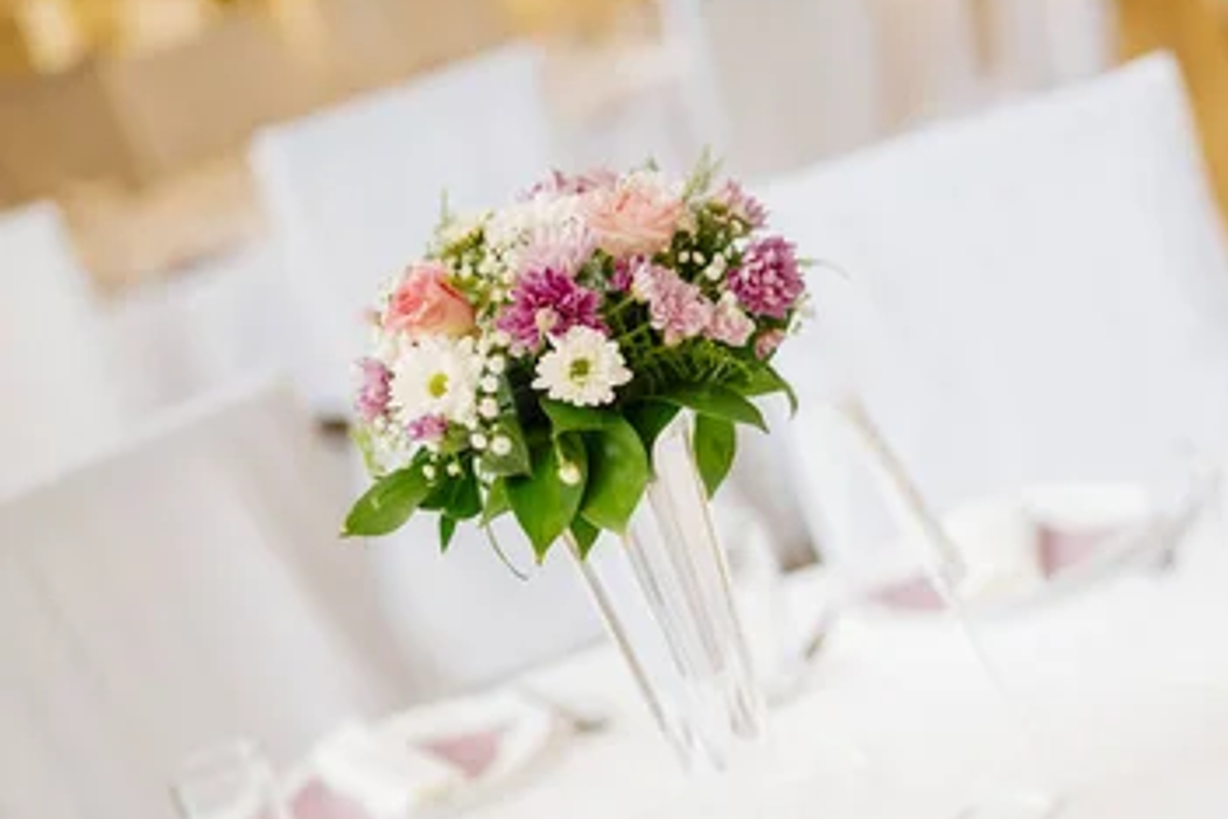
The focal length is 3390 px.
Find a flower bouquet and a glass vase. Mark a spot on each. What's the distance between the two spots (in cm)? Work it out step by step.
Flower bouquet: at (572, 355), depth ≈ 156.6 cm
Glass vase: at (718, 726), depth ≈ 167.4 cm
Offset in the image plane ≈ 18.4 cm
Depth offset = 167.4 − 156.6 = 10.8 cm
Distance = √(offset in the image plane² + depth offset²) = √(18.4² + 10.8²) = 21.3 cm
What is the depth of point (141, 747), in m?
2.504
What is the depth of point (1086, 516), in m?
2.226
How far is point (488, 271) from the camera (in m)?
1.606
